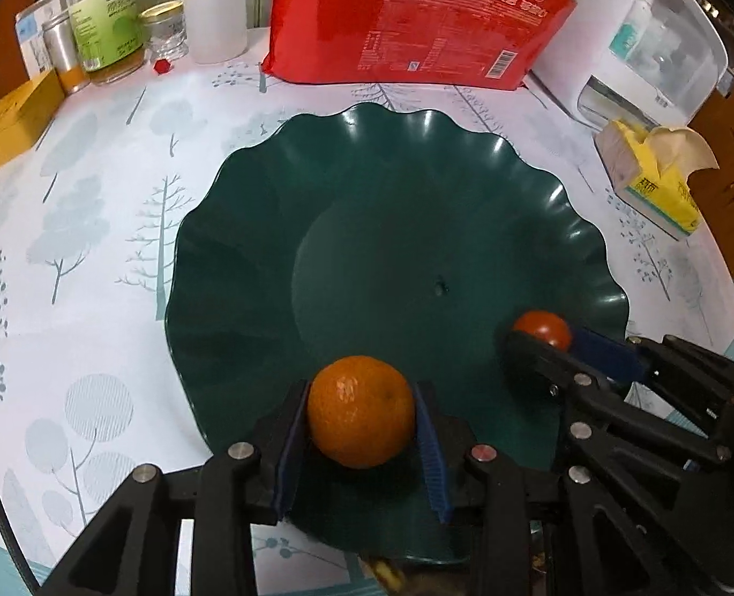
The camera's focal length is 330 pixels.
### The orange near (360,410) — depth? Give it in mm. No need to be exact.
It's 96 millimeters away.

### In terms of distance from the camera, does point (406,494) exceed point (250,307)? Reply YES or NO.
NO

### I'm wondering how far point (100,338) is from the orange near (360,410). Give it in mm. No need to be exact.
About 132 millimeters apart.

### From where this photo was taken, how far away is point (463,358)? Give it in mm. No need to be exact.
Looks like 146 millimeters.

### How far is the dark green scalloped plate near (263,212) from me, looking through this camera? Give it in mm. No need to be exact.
Depth: 152 millimeters.

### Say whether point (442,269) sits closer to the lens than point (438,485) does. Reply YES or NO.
NO

